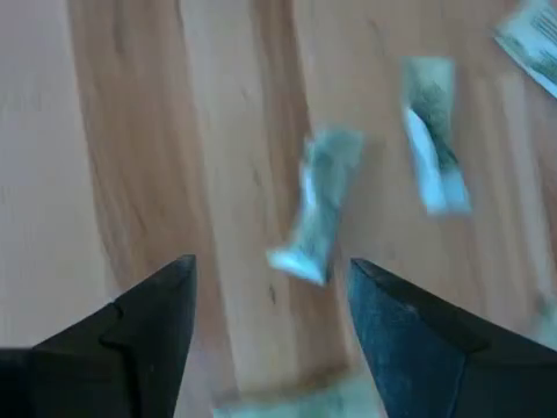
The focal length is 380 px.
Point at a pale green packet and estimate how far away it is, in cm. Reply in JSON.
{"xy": [428, 71], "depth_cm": 14.5}
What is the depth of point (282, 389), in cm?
14.6
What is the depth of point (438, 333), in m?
0.066
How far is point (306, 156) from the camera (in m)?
0.148
